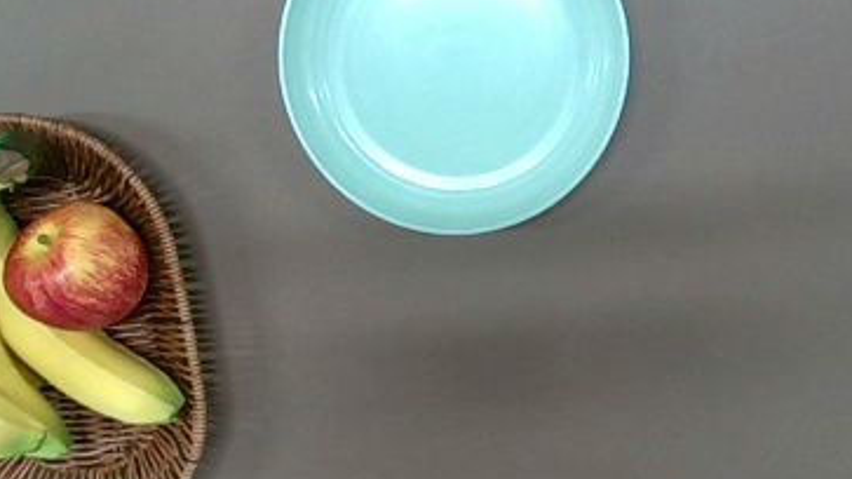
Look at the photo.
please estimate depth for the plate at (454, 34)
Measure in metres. 0.525
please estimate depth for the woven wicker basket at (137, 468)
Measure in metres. 0.581
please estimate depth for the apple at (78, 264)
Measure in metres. 0.505
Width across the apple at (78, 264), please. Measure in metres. 0.073
